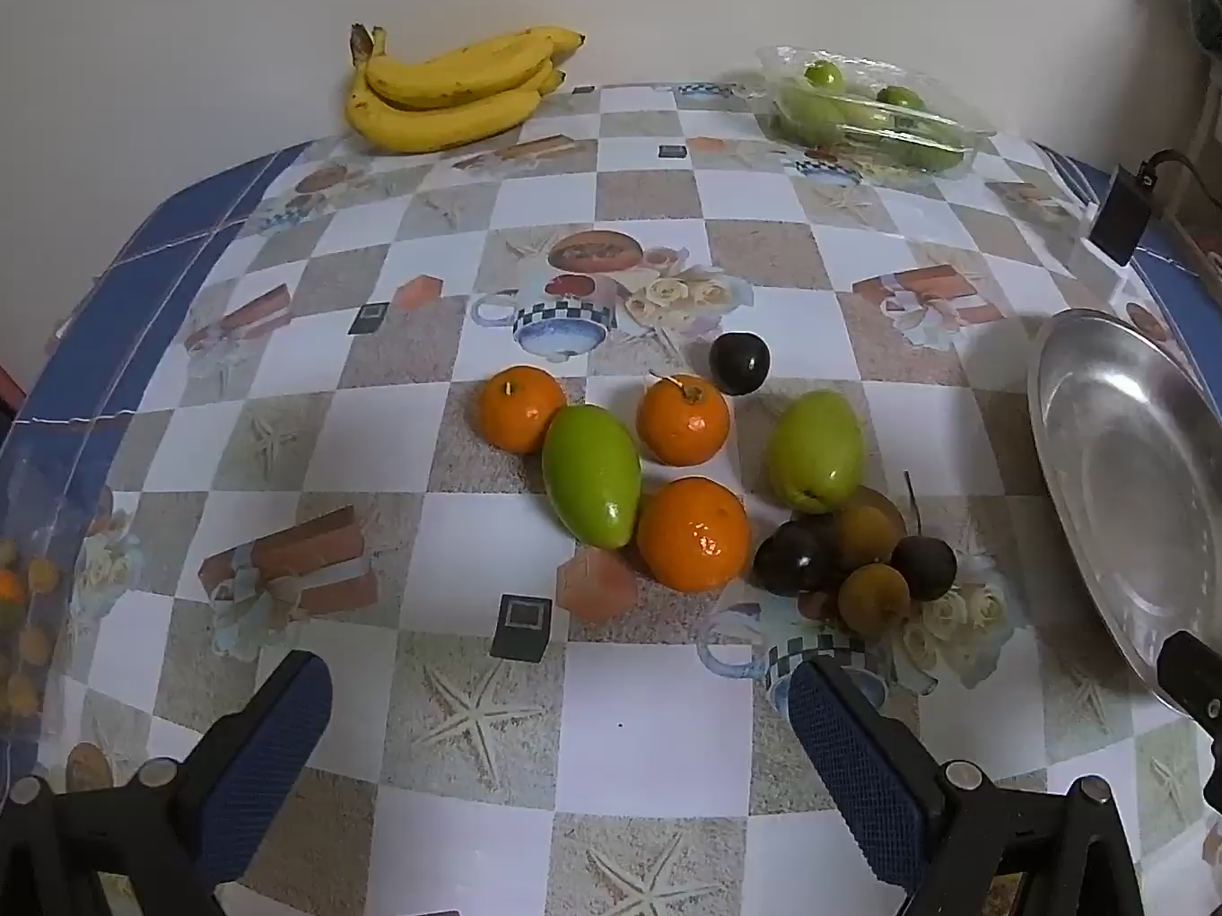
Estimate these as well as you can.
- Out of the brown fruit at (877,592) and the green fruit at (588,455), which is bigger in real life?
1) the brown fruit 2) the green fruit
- 2
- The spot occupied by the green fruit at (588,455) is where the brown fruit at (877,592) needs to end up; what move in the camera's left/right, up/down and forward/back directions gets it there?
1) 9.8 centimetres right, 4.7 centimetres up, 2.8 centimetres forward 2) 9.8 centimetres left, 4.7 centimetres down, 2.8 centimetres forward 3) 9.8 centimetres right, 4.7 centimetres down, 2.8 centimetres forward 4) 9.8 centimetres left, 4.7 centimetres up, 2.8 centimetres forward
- 4
